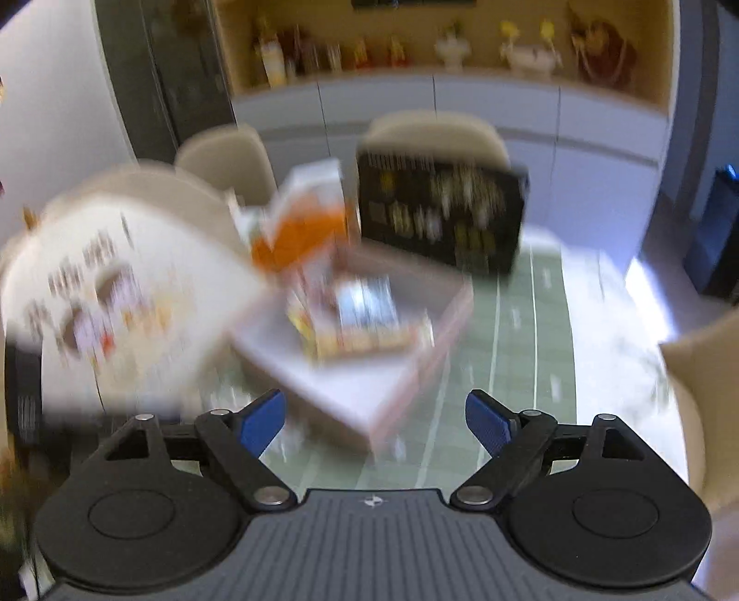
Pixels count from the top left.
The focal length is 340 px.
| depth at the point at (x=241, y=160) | 38.4 inches |
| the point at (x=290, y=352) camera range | 16.2 inches |
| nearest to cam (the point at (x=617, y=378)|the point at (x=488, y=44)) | The point at (x=617, y=378) |
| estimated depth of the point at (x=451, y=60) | 41.1 inches |
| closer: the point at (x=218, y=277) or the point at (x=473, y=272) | The point at (x=218, y=277) |
